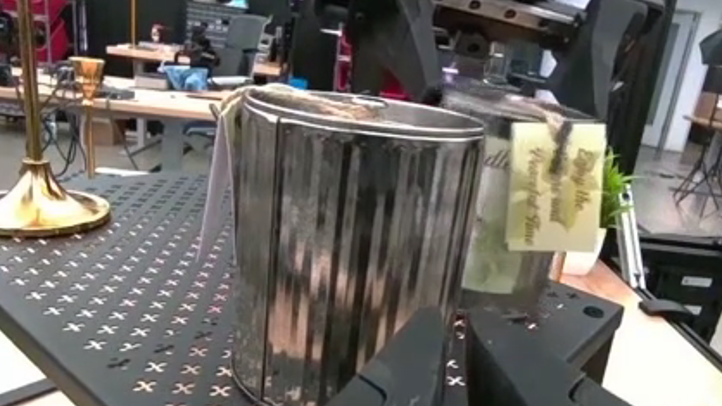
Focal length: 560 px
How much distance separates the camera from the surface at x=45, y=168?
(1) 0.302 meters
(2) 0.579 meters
1
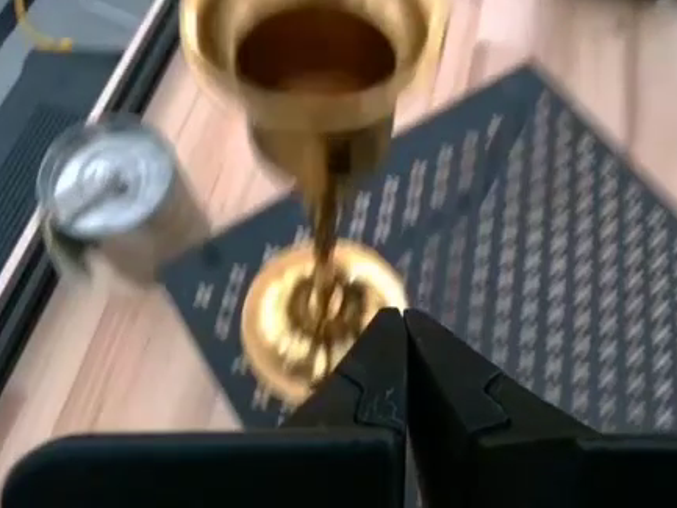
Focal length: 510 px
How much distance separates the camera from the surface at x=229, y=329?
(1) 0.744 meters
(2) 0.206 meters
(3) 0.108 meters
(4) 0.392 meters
2
